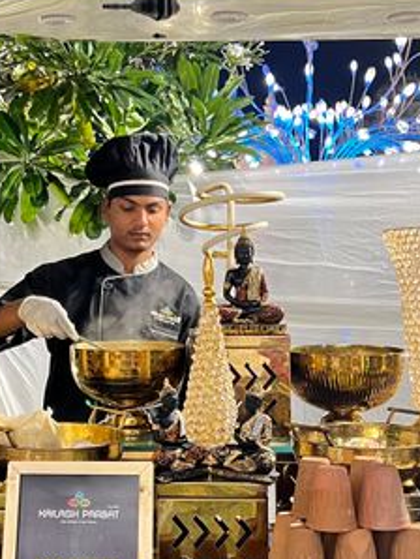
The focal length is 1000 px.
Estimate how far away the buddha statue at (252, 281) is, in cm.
196.8
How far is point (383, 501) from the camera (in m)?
1.22
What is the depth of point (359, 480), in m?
1.26
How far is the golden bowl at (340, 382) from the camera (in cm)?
166.1
